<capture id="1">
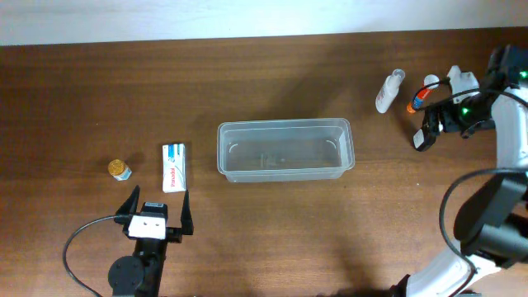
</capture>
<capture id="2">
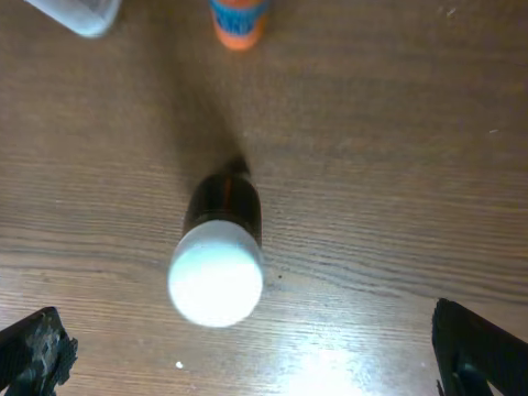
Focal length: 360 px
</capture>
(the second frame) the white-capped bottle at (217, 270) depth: 103 millimetres
